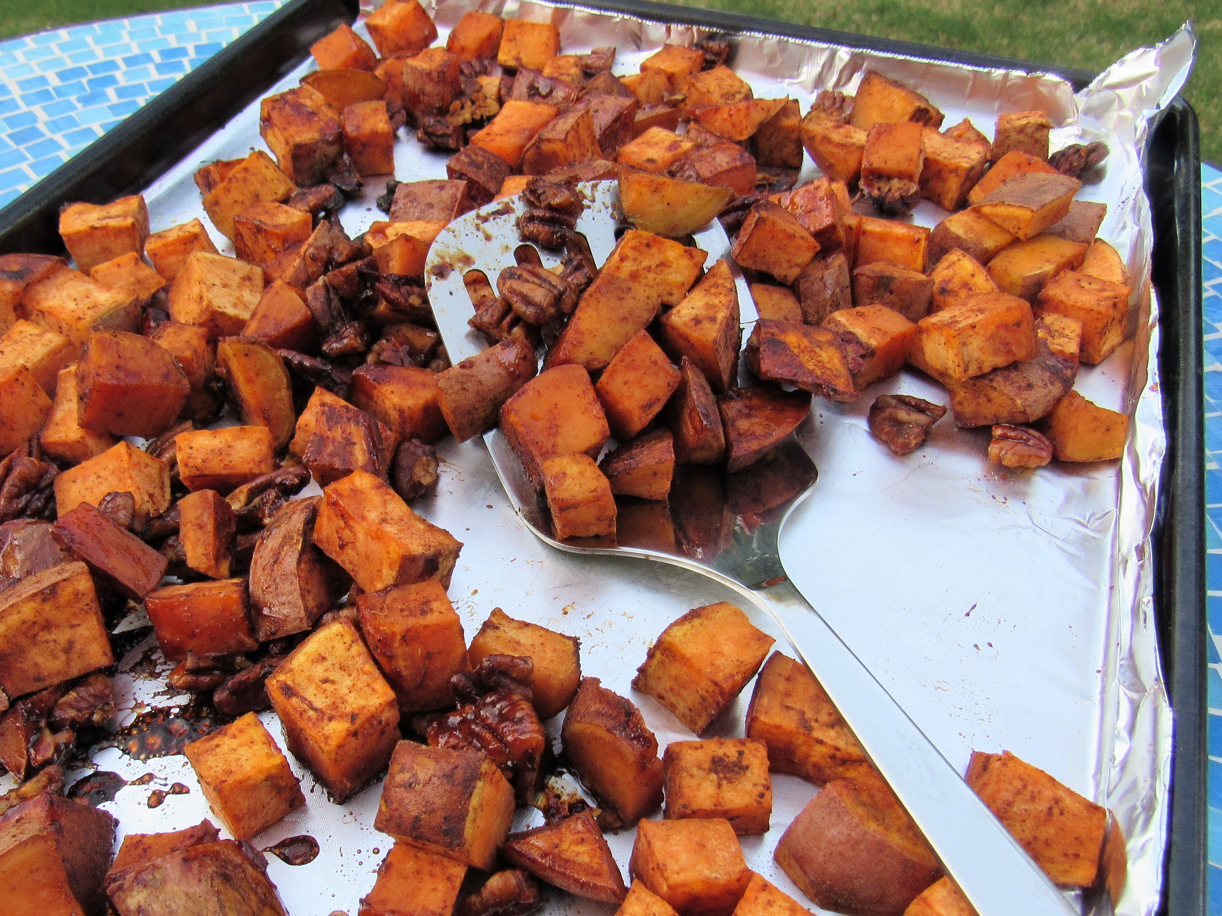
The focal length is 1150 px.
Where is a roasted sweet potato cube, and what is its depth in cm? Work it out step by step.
Location: (337, 708)
Endpoints: (312, 635), (360, 788)
Size in pixels = √((360 - 312)² + (788 - 635)²) = 160 px
True size ≈ 2.8 cm
Depth = focal length · true size / size in pixels = 1150 · 2.8 / 160 = 20.1 cm
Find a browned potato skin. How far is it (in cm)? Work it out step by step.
Location: (614, 751)
Endpoints: (580, 685), (646, 815)
Size in pixels = √((646 - 580)² + (815 - 685)²) = 146 px
True size ≈ 2.5 cm
Depth = focal length · true size / size in pixels = 1150 · 2.5 / 146 = 19.7 cm
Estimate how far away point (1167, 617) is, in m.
0.22
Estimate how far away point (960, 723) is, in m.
0.21
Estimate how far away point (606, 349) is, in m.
0.25
